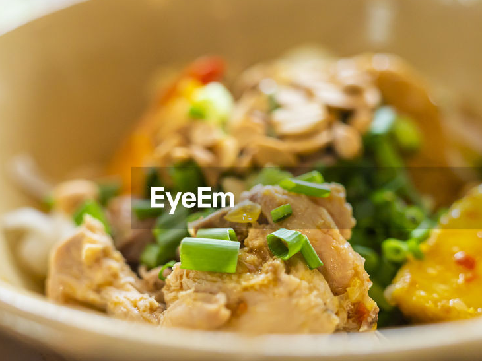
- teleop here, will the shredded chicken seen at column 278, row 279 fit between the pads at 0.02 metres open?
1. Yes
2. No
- 2
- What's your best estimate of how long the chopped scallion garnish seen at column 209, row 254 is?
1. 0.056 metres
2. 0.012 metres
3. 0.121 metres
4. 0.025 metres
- 2
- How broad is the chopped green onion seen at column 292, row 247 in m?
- 0.006 metres.
